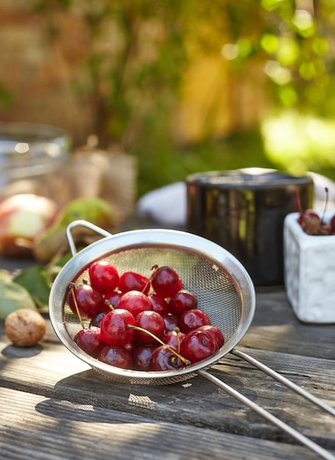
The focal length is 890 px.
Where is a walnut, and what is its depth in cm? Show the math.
Position in the image: (24, 327)
Edges: (4, 328), (45, 327)
Size in the image = √((45 − 4)² + (328 − 327)²) = 41 px
Physical size ≈ 2.9 cm
Distance from the camera = focal length × physical size ÷ size in the image = 890 × 2.9 ÷ 41 = 63.0 cm
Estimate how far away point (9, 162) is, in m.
1.03
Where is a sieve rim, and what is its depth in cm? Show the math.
Position in the image: (159, 242)
Edges: (49, 299), (253, 286)
Size in the image = √((253 − 49)² + (299 − 286)²) = 204 px
Physical size ≈ 14.3 cm
Distance from the camera = focal length × physical size ÷ size in the image = 890 × 14.3 ÷ 204 = 62.4 cm
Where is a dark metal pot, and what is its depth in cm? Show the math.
Position in the image: (247, 215)
Edges: (186, 178), (281, 236)
Size in the image = √((281 − 186)² + (236 − 178)²) = 111 px
Physical size ≈ 9.3 cm
Distance from the camera = focal length × physical size ÷ size in the image = 890 × 9.3 ÷ 111 = 74.6 cm
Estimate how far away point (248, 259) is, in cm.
73.8
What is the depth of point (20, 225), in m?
0.90
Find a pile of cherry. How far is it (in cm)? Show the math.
Position in the image: (141, 319)
Edges: (69, 295), (222, 345)
Size in the image = √((222 − 69)² + (345 − 295)²) = 161 px
Physical size ≈ 10.6 cm
Distance from the camera = focal length × physical size ÷ size in the image = 890 × 10.6 ÷ 161 = 58.6 cm
